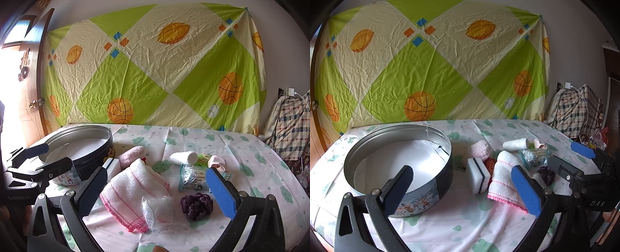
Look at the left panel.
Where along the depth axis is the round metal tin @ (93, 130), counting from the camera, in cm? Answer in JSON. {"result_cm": 43.0}
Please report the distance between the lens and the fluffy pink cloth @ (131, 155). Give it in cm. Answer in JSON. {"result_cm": 25.9}
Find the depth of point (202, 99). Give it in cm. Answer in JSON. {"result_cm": 50.9}
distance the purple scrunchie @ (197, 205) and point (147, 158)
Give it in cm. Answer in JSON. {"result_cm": 20.9}
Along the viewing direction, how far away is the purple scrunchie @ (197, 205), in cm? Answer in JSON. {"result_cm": 15.9}
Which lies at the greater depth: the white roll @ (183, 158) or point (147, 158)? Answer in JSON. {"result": "point (147, 158)"}
